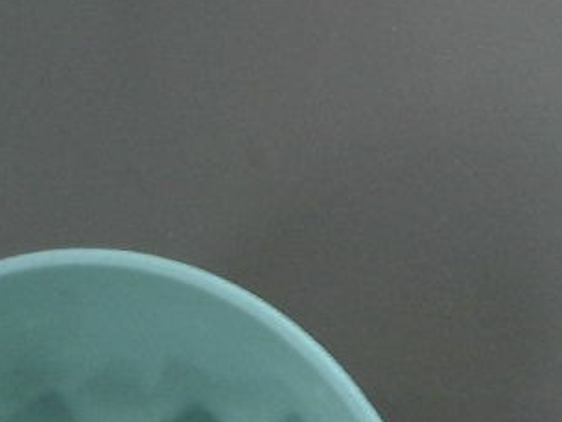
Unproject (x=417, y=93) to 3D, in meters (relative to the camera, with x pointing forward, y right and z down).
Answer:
(0.234, 0.038, -0.033)

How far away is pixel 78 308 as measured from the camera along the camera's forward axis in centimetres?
19.3

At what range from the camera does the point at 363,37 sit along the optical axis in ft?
0.783

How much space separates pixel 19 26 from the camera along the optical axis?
0.257 metres

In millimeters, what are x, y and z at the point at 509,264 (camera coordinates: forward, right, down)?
(224, 61, 14)

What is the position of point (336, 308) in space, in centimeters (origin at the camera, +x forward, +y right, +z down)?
(23.1, 1.5, 2.6)

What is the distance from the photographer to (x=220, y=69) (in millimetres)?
245

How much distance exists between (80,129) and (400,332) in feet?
0.353

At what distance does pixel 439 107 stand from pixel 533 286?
0.180 ft

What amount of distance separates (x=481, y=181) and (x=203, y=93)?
8.3 cm

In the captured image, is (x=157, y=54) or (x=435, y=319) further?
(x=157, y=54)

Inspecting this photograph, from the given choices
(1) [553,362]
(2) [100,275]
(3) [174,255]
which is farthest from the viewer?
(3) [174,255]

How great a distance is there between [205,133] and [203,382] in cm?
7.3

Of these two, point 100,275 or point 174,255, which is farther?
point 174,255

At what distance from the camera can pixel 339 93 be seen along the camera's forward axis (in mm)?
238

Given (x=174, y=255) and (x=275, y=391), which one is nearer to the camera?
(x=275, y=391)

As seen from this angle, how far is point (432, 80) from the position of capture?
23.4cm

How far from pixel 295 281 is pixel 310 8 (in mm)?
78

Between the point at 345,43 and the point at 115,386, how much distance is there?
0.110 meters

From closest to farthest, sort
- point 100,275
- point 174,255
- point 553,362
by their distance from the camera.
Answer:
1. point 100,275
2. point 553,362
3. point 174,255

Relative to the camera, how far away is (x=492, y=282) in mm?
224

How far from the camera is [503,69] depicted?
231mm

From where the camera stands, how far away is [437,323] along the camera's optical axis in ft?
0.740
